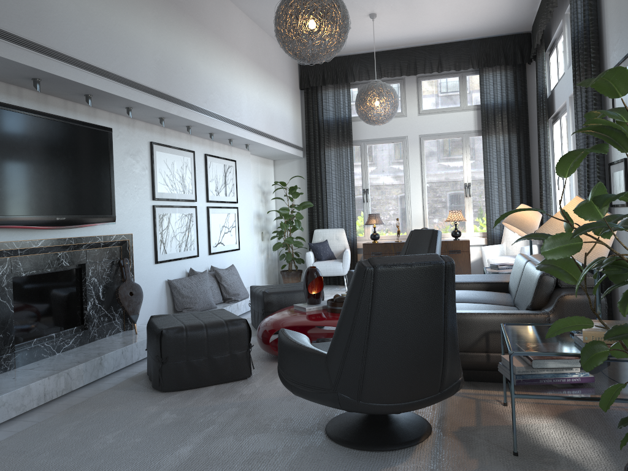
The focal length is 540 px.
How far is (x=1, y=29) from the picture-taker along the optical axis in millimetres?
2840

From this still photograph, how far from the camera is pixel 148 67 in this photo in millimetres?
4165

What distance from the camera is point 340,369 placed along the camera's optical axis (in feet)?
6.79

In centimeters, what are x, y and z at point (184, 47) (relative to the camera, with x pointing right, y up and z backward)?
(-112, 145, -473)

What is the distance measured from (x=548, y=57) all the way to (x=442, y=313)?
587cm

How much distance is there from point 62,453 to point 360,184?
6.00 m

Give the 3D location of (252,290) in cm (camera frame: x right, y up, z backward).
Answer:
(-57, -71, -500)

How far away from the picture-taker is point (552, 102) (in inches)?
256

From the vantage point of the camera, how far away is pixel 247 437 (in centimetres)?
242

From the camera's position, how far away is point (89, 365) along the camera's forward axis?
11.1 feet

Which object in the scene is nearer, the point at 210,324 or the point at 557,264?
the point at 557,264

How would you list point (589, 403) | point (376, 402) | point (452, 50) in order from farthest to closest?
point (452, 50)
point (589, 403)
point (376, 402)

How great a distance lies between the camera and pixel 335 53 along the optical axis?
369 centimetres

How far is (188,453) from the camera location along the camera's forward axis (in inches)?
90.4

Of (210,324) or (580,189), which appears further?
(580,189)

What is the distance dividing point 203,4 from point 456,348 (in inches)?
165

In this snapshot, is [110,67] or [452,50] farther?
[452,50]

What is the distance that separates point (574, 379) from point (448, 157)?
560 cm

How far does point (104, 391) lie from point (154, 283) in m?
1.64

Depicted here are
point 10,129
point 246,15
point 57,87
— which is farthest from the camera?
point 246,15

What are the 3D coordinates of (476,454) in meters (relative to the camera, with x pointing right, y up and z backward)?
(0.64, -0.95, -2.15)

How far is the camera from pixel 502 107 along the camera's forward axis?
23.7ft

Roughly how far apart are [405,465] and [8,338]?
2449 millimetres
